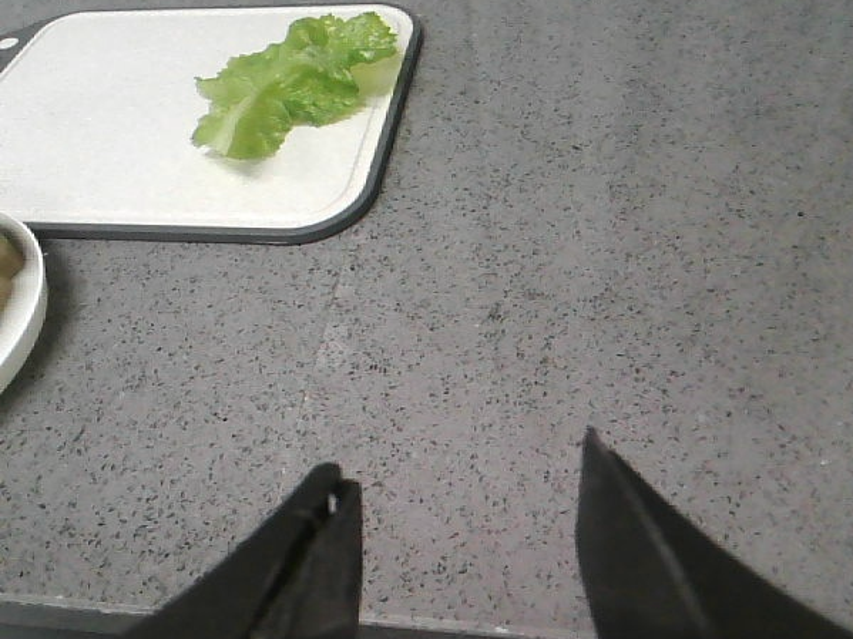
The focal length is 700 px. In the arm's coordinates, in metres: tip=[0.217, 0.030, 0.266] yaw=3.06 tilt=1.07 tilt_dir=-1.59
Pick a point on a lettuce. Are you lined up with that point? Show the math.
Lettuce: at (294, 81)
Where the gripper would land, going straight down: below the image
Offset right in the image ≈ -0.117 m
Offset up in the image ≈ 0.353 m
Image right, in the arm's axes = (cos(yaw), sin(yaw)) = (cos(3.06), sin(3.06)) = (-0.997, 0.082)
Image up, in the arm's axes = (-sin(yaw), cos(yaw)) = (-0.082, -0.997)
Move = offset right · image right + offset up · image up = -0.117 · (-0.997, 0.082) + 0.353 · (-0.082, -0.997) = (0.088, -0.362) m
Goal = tip + move = (0.217, 0.030) + (0.088, -0.362) = (0.305, -0.332) m
Length of the move = √(0.088² + (-0.362)²) = 0.373 m
Lined up (within 0.02 m)? 0.373 ≥ 0.02, so no
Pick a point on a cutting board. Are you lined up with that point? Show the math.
Cutting board: at (114, 121)
Where the gripper would land, going straight down: below the image
Offset right in the image ≈ -0.242 m
Offset up in the image ≈ 0.351 m
Image right, in the arm's axes = (cos(yaw), sin(yaw)) = (cos(3.06), sin(3.06)) = (-0.997, 0.082)
Image up, in the arm's axes = (-sin(yaw), cos(yaw)) = (-0.082, -0.997)
Move = offset right · image right + offset up · image up = -0.242 · (-0.997, 0.082) + 0.351 · (-0.082, -0.997) = (0.212, -0.370) m
Goal = tip + move = (0.217, 0.030) + (0.212, -0.370) = (0.429, -0.340) m
Length of the move = √(0.212² + (-0.370)²) = 0.426 m
Lined up (within 0.02 m)? 0.426 ≥ 0.02, so no
